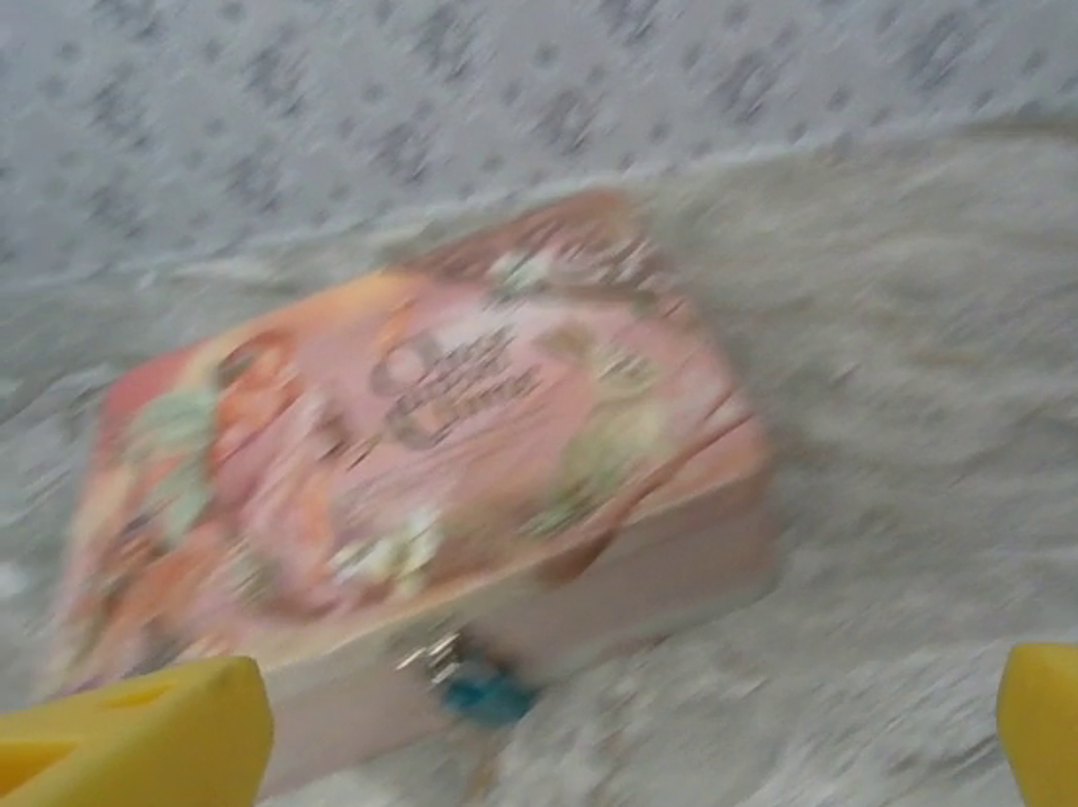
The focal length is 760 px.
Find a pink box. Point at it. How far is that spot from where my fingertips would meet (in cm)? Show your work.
Where the fingertips would meet: pixel (633, 687), depth ≈ 9.3 cm
Pink box: pixel (495, 438), depth ≈ 26.4 cm
Ahead = object depth - fingertip depth = 26.4 - 9.3 = 17.1 cm
Right of the fingertips ≈ -4.6 cm
Down from the fingertips ≈ -2.2 cm
Distance = √(ahead² + right² + down²) = √(17.1² + (-4.6)² + (-2.2)²) = 17.8 cm
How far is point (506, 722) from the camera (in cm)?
28.0
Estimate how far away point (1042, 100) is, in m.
0.47
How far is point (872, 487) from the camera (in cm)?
31.7
